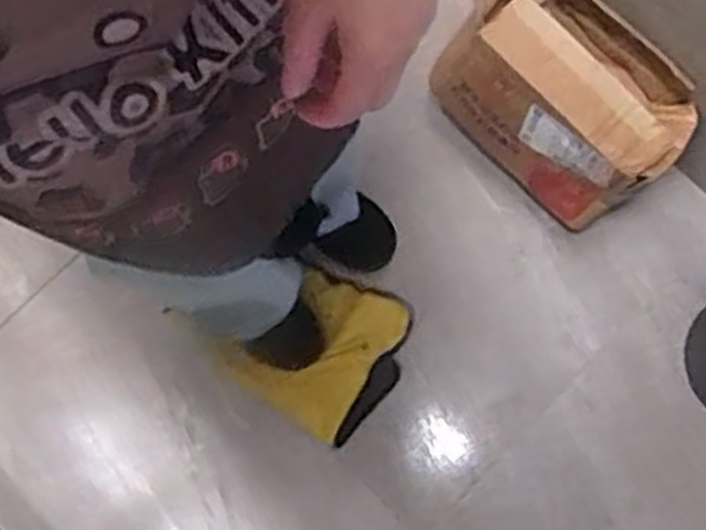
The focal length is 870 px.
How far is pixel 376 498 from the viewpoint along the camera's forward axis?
1.098 meters

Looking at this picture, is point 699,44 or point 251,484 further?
point 251,484

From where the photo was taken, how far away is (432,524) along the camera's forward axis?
3.568ft

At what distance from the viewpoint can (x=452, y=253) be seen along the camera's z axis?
114.4 centimetres

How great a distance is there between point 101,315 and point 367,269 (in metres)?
0.358

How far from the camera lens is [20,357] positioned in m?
1.171

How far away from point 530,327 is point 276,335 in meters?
0.330

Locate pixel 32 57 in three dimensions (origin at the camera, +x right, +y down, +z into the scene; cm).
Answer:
(-16.4, -10.8, 45.5)

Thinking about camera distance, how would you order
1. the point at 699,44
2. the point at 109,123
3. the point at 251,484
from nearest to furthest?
the point at 109,123, the point at 699,44, the point at 251,484

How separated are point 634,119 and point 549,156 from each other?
11.8 cm

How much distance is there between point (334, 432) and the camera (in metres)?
1.116

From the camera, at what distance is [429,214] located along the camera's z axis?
1152 millimetres

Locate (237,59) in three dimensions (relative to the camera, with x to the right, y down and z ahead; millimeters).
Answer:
(-73, -132, 560)

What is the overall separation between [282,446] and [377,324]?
197mm

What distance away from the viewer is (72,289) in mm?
1177

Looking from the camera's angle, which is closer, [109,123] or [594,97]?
[109,123]

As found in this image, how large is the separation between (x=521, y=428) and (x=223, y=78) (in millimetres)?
693

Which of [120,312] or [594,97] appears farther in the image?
[120,312]

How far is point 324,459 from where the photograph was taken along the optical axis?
110.8cm

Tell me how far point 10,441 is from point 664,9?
0.946 m

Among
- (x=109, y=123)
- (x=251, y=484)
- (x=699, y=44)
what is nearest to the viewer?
(x=109, y=123)

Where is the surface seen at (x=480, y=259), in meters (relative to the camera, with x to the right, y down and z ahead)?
(0.169, -0.008, 1.142)

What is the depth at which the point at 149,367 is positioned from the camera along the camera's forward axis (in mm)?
1154
